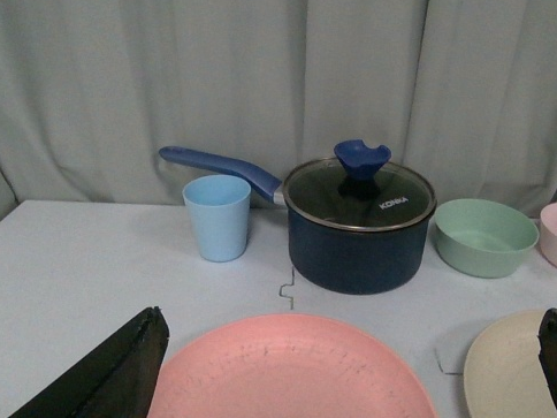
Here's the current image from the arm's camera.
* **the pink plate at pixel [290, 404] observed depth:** 37.4 centimetres
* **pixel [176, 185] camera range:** 64.4 centimetres
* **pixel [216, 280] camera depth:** 52.8 centimetres
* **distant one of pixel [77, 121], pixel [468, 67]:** Pixel [77, 121]
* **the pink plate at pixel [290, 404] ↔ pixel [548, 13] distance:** 47.6 centimetres
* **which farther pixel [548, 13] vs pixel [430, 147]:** Pixel [430, 147]
